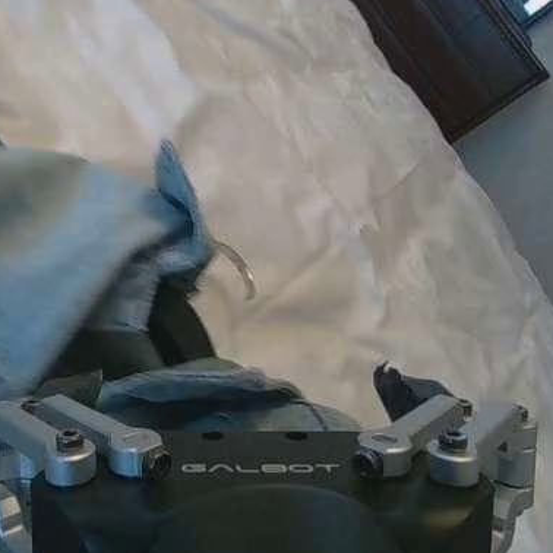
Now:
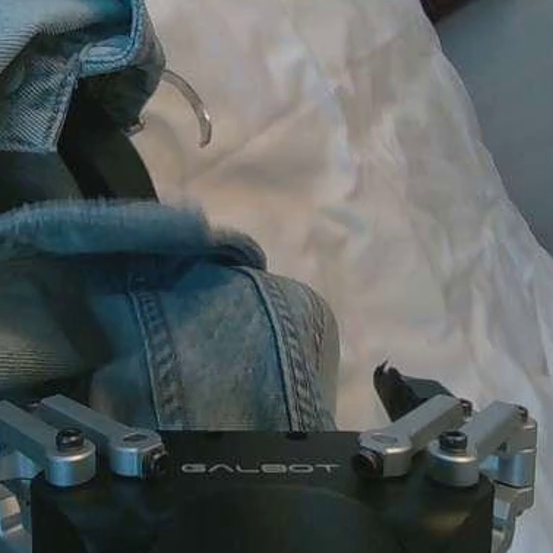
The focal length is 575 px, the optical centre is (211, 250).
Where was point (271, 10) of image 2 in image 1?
[298, 170]
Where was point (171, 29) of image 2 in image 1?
[216, 202]
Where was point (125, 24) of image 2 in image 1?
[188, 229]
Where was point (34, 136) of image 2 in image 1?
[130, 319]
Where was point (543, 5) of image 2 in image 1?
out of view
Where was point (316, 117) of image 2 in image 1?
[344, 257]
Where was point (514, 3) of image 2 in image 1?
[535, 113]
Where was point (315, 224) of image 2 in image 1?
[350, 352]
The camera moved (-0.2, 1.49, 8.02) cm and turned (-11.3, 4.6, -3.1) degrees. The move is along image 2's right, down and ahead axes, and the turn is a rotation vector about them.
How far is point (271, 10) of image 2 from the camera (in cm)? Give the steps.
Same point in image 1: (298, 170)
Lens distortion: small
Without the rotation = (298, 170) rotated by (11.3, -4.6, 3.1) degrees = (262, 55)
Disparity in y = 55 − 10 = 45 px
Pixels from centre = 55 − 250 = -195 px
Depth = (focal length × move down − pixels from centre × move ahead) / disparity = (575 × 1.49 − (-195) × 8.02) / 45 = (856.75 − (-1563.9)) / 45 = 2420.65 / 45 = 53.8 cm
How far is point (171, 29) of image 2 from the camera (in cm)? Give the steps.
Same point in image 1: (216, 202)
Lens distortion: small
Without the rotation = (216, 202) rotated by (11.3, -4.6, 3.1) degrees = (175, 83)
Disparity in y = 83 − 29 = 54 px
Pixels from centre = 83 − 250 = -167 px
Depth = (focal length × move down − pixels from centre × move ahead) / disparity = (575 × 1.49 − (-167) × 8.02) / 54 = (856.75 − (-1339.34)) / 54 = 2196.09 / 54 = 40.7 cm
